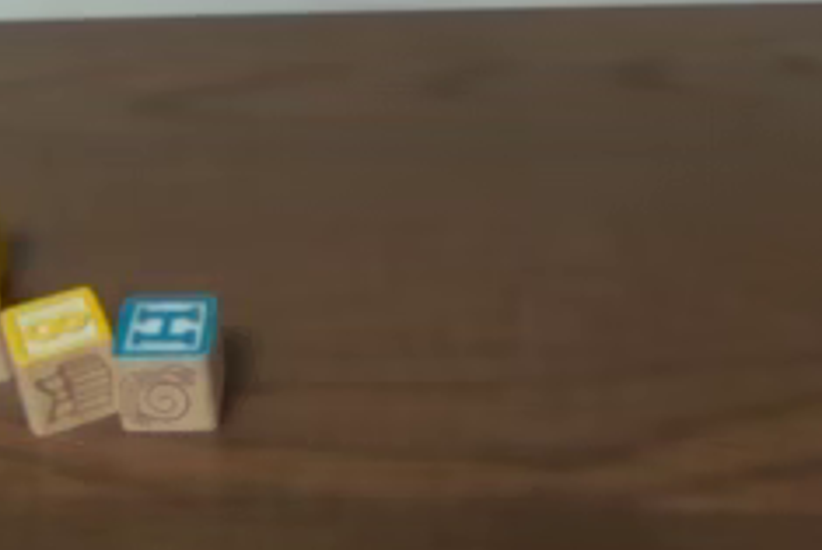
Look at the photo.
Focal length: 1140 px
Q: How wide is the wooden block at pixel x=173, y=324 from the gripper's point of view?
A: about 3.0 cm
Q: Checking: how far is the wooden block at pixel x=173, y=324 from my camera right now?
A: about 34.2 cm
